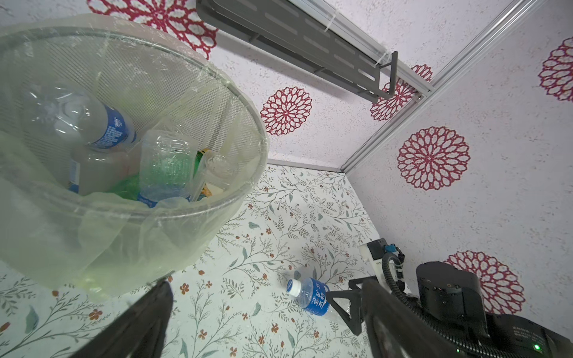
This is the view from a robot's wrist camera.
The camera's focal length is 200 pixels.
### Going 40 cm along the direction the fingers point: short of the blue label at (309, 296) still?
No.

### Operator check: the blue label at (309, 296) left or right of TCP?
Right.

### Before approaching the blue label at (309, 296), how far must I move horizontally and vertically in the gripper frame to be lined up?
Right: 8.0 cm, down: 31.6 cm.

